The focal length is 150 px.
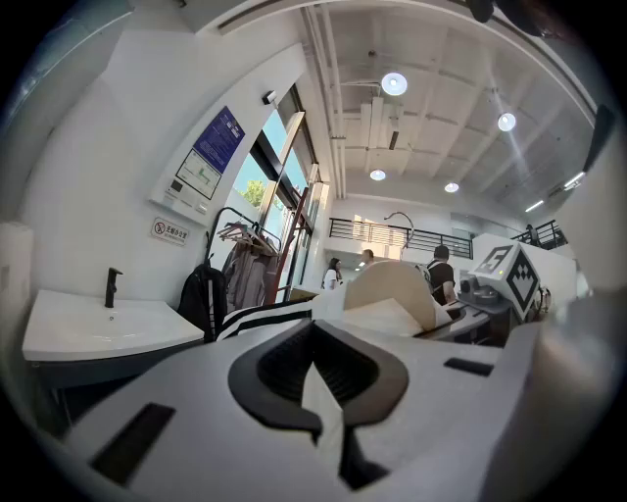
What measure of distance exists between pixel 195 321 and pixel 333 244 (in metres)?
4.95

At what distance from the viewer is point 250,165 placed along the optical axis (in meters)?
1.69

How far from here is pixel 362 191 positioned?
5435 millimetres

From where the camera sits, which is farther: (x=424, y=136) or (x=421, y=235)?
(x=421, y=235)

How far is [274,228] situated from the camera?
8.370ft

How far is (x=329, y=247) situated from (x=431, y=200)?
4.55 metres

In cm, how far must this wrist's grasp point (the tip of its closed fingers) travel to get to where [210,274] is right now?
105.0

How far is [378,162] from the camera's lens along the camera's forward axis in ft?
15.57

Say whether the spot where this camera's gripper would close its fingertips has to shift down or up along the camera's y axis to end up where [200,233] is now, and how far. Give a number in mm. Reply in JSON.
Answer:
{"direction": "up", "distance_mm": 147}

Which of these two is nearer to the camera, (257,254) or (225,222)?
(225,222)

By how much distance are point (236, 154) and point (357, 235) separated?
16.174ft

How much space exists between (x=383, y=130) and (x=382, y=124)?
22.4 cm

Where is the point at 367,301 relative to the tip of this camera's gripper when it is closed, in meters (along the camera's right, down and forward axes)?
(0.058, 0.011, 0.054)

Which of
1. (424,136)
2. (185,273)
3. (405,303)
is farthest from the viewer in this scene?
(424,136)

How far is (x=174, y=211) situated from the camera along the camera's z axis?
65.7 cm

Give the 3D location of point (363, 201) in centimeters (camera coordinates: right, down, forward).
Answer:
(207.8, -183.4, 557.7)

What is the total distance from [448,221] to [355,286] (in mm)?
7152

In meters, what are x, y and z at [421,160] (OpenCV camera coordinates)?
(3.967, -3.149, 4.166)

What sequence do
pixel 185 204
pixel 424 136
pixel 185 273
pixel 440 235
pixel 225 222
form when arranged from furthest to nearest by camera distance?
pixel 440 235 → pixel 424 136 → pixel 225 222 → pixel 185 273 → pixel 185 204

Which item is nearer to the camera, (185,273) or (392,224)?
(185,273)

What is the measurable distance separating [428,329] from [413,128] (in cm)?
529.4

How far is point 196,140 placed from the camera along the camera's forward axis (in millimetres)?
652

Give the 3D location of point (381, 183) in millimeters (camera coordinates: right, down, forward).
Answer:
(2797, -2553, 5355)

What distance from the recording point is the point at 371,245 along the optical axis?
5180 mm

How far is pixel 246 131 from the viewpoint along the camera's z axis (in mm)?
1024

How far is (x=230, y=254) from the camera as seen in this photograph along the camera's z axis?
55.20 inches

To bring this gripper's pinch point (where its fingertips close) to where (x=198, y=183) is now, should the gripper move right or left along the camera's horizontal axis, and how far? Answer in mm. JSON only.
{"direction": "left", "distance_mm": 724}
